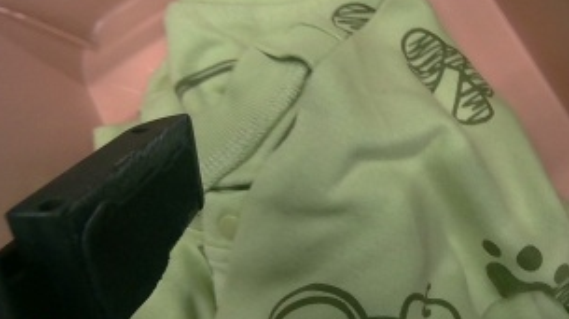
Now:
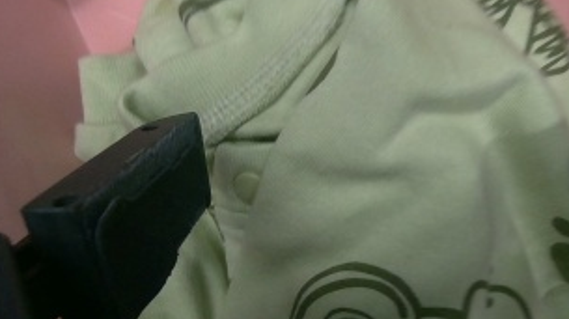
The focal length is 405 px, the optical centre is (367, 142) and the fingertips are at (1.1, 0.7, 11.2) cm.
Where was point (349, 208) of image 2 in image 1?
[309, 239]
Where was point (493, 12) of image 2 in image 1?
[427, 75]
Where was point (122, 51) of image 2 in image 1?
[130, 121]
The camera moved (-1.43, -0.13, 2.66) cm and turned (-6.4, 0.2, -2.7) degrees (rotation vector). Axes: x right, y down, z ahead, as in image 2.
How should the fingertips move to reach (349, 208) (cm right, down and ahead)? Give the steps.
In image 1: (309, 239)
Lens distortion: small
Corrected for the turn = (309, 239) rotated by (6.4, -0.2, 2.7) degrees = (305, 189)
Shift in x = 305 - 349 = -44 px
Pixels from centre = 305 - 367 = -62 px
Depth = (focal length · move right - pixels from centre · move ahead) / shift = (405 · (-1.43) - (-62) · 2.66) / (-44) = (-579.15 - (-164.92)) / (-44) = -414.23 / (-44) = 9.4 cm
Right of the camera = (x - centre x) · depth / focal length = (349 - 367) · 9.4 / 405 = -0.4 cm
Down from the camera = (y - centre y) · depth / focal length = (208 - 142) · 9.4 / 405 = 1.5 cm
Offset = (right, down, depth) - fingertips = (-0.4, 1.5, 9.4) - (1.1, 0.7, 11.2) = (-1.5, 0.8, -1.8) cm
Between the fingers? yes
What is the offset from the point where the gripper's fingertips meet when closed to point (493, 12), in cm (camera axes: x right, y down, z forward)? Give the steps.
In image 1: (427, 75)
Lens distortion: small
Corrected for the turn = (427, 75) rotated by (6.4, -0.2, 2.7) degrees = (431, 30)
Shift in x = 431 - 493 = -62 px
Pixels from centre = 431 - 367 = 64 px
Depth = (focal length · move right - pixels from centre · move ahead) / shift = (405 · (-1.43) - 64 · 2.66) / (-62) = (-579.15 - 170.24) / (-62) = -749.39 / (-62) = 12.1 cm
Right of the camera = (x - centre x) · depth / focal length = (493 - 367) · 12.1 / 405 = 3.8 cm
Down from the camera = (y - centre y) · depth / focal length = (12 - 142) · 12.1 / 405 = -3.9 cm
Offset = (right, down, depth) - fingertips = (3.8, -3.9, 12.1) - (1.1, 0.7, 11.2) = (2.7, -4.6, 0.9) cm
Between the fingers? no
